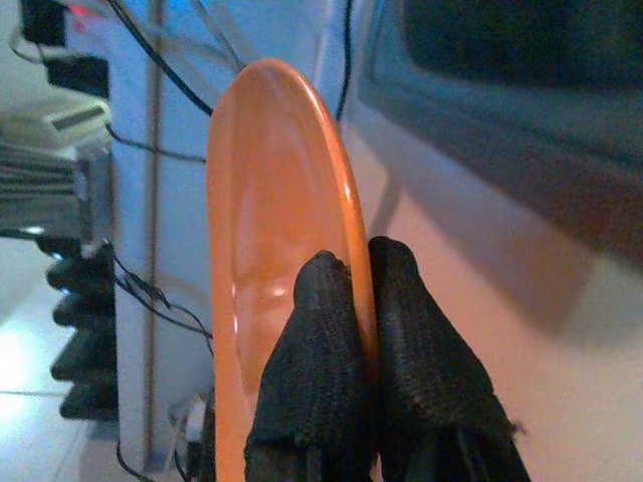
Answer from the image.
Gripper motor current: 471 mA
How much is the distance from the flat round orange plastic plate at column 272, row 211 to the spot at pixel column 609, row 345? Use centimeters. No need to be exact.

14 cm

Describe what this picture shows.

A gripper with dark, fabric-covered fingers is holding a shiny orange dish by its rim, with a pale surface and several dark cables behind it.

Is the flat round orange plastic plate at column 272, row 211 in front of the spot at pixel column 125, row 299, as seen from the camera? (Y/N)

Y

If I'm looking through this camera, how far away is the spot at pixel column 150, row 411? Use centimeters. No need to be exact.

61 cm

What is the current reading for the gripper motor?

The gripper motor current is 471 mA.

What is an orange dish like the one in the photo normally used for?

It is normally used for holding or serving food.

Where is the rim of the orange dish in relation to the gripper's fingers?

Between the two fingers

